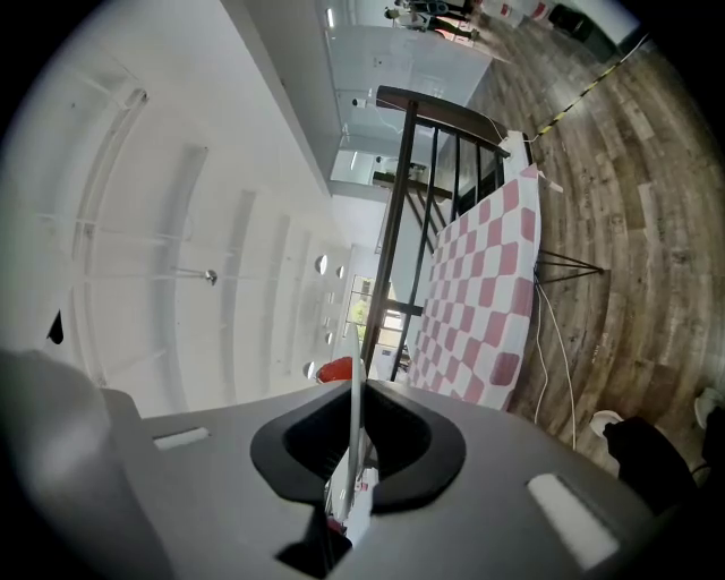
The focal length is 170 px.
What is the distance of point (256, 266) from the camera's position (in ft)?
11.070

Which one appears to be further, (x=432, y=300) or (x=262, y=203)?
(x=262, y=203)

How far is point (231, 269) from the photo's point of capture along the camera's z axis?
2.770m

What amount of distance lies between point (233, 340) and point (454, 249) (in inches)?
155.57

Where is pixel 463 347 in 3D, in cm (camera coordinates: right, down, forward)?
(31.7, 17.1, 48.5)

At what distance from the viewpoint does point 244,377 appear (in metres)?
3.348

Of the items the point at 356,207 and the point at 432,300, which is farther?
the point at 356,207

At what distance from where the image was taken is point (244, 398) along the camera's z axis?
3.314 m

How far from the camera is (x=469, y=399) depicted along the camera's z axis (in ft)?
1.270

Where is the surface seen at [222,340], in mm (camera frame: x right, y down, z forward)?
(-2836, 947, 2810)

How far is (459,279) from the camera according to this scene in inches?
23.47

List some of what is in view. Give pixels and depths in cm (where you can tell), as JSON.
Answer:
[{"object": "checked cloth", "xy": [482, 295], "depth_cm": 44.9}, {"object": "plate", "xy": [354, 419]}]

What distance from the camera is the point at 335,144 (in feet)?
10.116

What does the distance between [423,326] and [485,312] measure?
468 millimetres

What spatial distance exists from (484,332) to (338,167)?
4395 millimetres

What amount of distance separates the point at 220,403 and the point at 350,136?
6.685m

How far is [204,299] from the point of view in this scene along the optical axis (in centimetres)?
225.3

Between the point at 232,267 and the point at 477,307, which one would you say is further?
the point at 232,267
